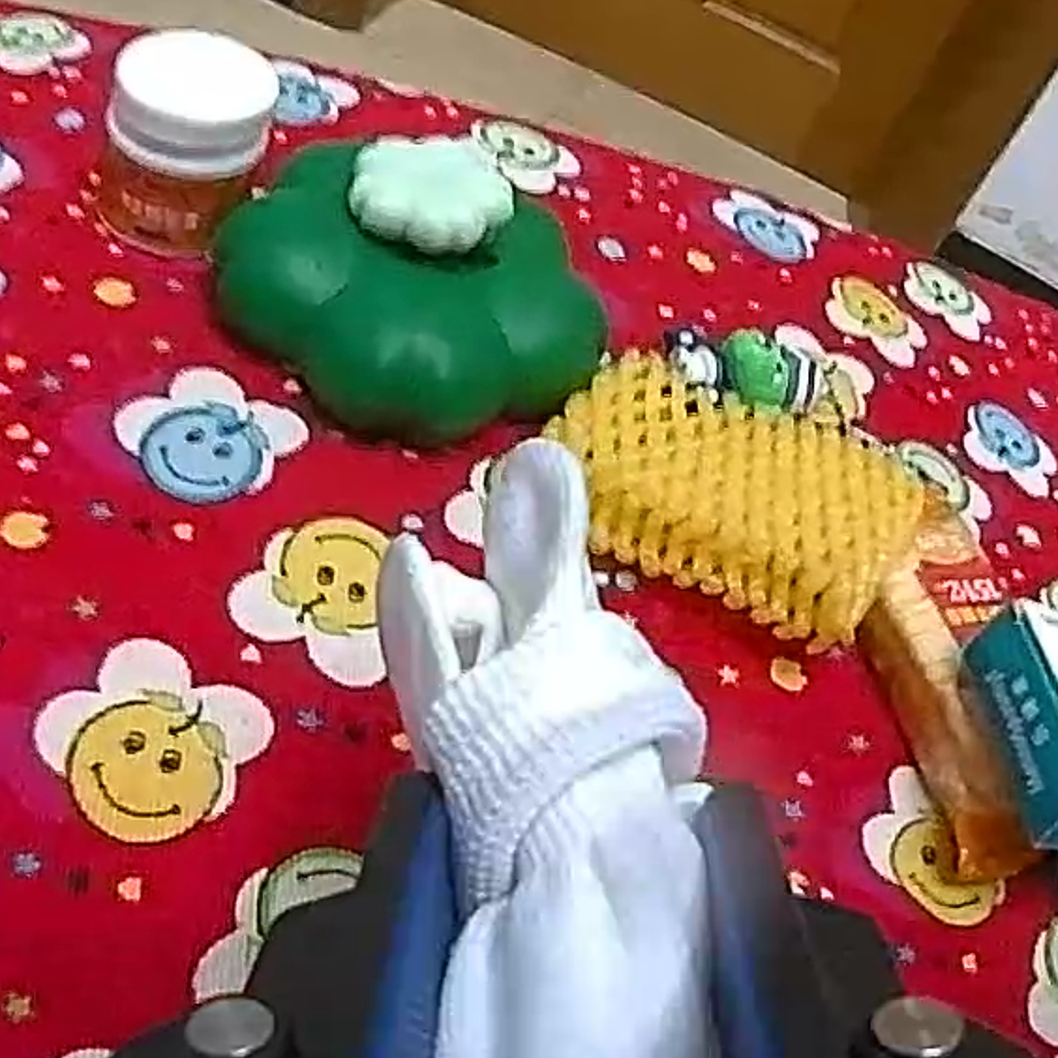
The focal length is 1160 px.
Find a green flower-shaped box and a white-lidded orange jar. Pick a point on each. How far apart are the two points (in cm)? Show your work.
Green flower-shaped box: pixel (411, 346), depth ≈ 24.3 cm
White-lidded orange jar: pixel (192, 100), depth ≈ 24.0 cm
Offset across the image ≈ 7.8 cm
Depth offset = 24.3 - 24.0 = 0.3 cm
Straight-line distance = √(offset across the image² + depth offset²) = √(7.8² + 0.3²) = 7.8 cm
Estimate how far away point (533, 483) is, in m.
0.136
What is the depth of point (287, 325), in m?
0.243
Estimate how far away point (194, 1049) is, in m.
0.071
